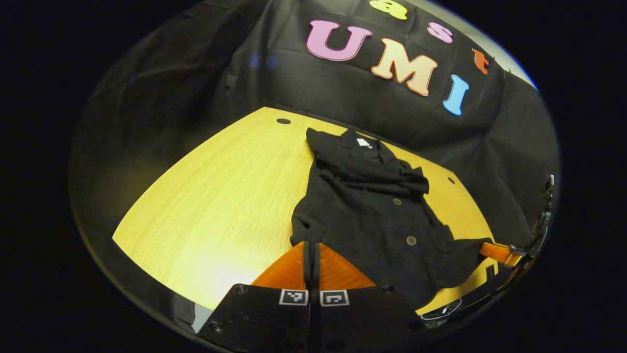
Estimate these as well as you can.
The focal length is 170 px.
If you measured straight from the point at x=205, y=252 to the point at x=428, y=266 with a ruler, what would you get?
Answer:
369mm
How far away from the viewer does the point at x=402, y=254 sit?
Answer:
224mm
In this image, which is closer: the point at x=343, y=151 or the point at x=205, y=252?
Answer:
the point at x=205, y=252
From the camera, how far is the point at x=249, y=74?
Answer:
658mm
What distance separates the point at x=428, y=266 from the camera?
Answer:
204mm
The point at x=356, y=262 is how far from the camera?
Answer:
207mm
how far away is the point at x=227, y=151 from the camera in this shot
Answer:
347mm
